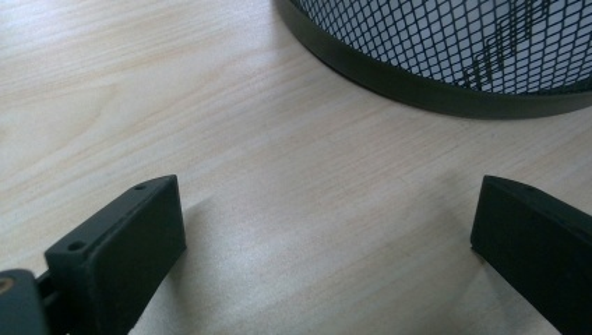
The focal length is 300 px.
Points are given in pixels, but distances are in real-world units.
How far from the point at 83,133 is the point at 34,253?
0.051 metres

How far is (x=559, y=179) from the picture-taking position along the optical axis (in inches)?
4.74

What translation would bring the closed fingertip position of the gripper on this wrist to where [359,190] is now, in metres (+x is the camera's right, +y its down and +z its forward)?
(0.015, 0.001, 0.004)

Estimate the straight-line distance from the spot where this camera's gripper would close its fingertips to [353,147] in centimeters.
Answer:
2.5

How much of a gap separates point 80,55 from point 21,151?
0.056 m

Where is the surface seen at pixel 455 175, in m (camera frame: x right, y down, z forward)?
(0.064, 0.003, 0.121)

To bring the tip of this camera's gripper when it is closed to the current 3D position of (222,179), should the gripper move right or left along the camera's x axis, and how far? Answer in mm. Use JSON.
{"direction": "left", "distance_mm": 39}

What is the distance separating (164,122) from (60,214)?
0.172 ft

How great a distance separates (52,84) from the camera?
0.142 metres

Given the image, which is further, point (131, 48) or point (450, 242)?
point (131, 48)

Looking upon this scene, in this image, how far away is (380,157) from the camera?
125 mm

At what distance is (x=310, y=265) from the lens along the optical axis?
0.344ft

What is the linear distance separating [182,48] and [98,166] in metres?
0.071

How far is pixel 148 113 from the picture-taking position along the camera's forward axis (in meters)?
0.135

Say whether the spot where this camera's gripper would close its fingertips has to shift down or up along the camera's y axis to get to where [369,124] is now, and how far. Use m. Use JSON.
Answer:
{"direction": "up", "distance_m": 0.026}

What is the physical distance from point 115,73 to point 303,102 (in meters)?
0.093

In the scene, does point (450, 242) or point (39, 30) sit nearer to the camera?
point (450, 242)

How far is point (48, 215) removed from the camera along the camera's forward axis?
11.3cm

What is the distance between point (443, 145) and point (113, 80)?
153 millimetres

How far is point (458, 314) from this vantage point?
0.098 metres

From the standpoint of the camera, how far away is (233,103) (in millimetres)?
137

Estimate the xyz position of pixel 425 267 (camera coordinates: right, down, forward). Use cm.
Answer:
(4.5, 3.5, 10.5)

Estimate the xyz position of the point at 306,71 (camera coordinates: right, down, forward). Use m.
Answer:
(0.005, -0.046, 0.146)

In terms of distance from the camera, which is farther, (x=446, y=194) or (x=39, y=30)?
(x=39, y=30)

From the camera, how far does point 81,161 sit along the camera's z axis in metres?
0.124
